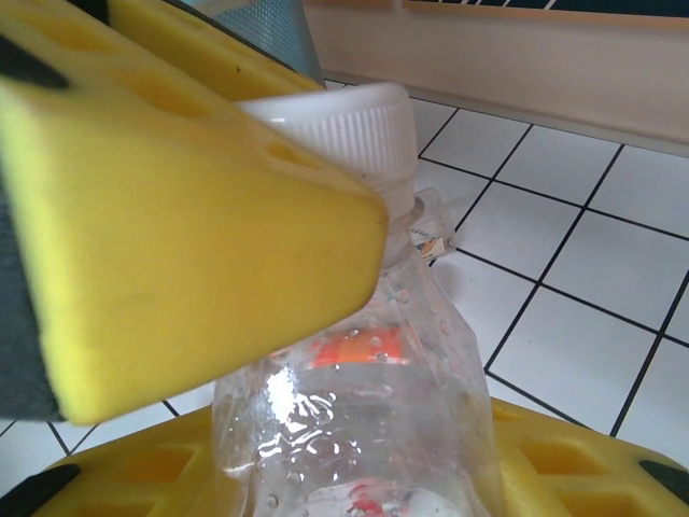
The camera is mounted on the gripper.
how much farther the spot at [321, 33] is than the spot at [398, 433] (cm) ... 61.6
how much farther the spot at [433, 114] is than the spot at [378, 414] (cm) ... 50.6
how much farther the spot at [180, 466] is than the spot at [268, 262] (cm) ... 2.4
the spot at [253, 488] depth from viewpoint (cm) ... 6.3
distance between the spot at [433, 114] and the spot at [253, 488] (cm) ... 57.4
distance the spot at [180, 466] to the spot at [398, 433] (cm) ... 3.5
